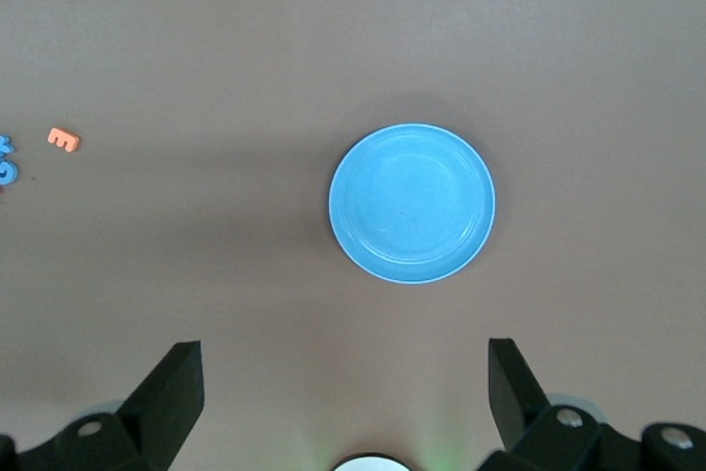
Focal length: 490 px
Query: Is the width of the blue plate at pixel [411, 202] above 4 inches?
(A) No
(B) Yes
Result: B
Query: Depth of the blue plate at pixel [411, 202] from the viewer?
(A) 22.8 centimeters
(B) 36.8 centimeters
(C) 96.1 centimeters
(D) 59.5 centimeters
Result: D
